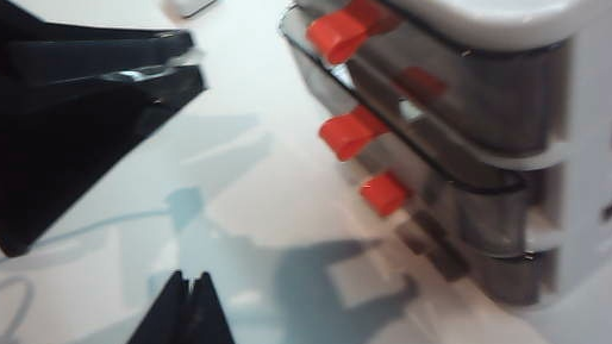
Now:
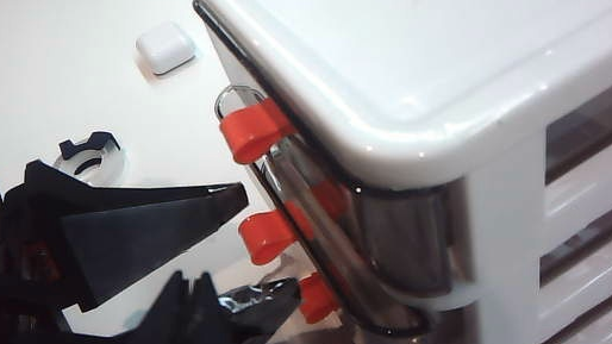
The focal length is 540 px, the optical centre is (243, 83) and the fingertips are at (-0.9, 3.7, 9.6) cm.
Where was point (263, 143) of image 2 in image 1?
[350, 44]
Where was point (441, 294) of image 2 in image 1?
[536, 153]
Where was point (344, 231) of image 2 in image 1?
[436, 112]
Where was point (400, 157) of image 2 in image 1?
[514, 21]
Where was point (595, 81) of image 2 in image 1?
out of view
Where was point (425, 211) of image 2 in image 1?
[533, 71]
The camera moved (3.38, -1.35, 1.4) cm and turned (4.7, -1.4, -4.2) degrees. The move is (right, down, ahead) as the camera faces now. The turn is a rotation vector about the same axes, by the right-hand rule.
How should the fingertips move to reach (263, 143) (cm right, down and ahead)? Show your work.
Same point in image 1: (350, 44)
Lens distortion: small
Corrected for the turn = (350, 44) rotated by (-4.7, 1.4, 4.2) degrees = (365, 97)
Disparity in x = 365 - 263 = 102 px
Pixels from centre = 365 - 243 = 122 px
Depth = (focal length × move right - pixels from centre × move ahead) / disparity = (540 × 3.38 - 122 × 1.4) / 102 = (1825.2 - 170.8) / 102 = 1654.4 / 102 = 16.2 cm
Right of the camera = (x - centre x) × depth / focal length = (263 - 243) × 16.2 / 540 = 0.6 cm
Down from the camera = (y - centre y) × depth / focal length = (143 - 83) × 16.2 / 540 = 1.8 cm
From the fingertips = (right, down, depth) - fingertips = (0.6, 1.8, 16.2) - (-0.9, 3.7, 9.6) = (1.5, -1.9, 6.6) cm
Would the fingertips close on that exact spot? no
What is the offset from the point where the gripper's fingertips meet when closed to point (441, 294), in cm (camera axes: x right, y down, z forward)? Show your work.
Same point in image 1: (536, 153)
Lens distortion: small
Corrected for the turn = (536, 153) rotated by (-4.7, 1.4, 4.2) degrees = (550, 222)
Disparity in x = 550 - 441 = 109 px
Pixels from centre = 550 - 243 = 307 px
Depth = (focal length × move right - pixels from centre × move ahead) / disparity = (540 × 3.38 - 307 × 1.4) / 109 = (1825.2 - 429.8) / 109 = 1395.4 / 109 = 12.8 cm
Right of the camera = (x - centre x) × depth / focal length = (441 - 243) × 12.8 / 540 = 4.7 cm
Down from the camera = (y - centre y) × depth / focal length = (294 - 83) × 12.8 / 540 = 5.0 cm
From the fingertips = (right, down, depth) - fingertips = (4.7, 5.0, 12.8) - (-0.9, 3.7, 9.6) = (5.6, 1.3, 3.2) cm
Would the fingertips close on that exact spot? no
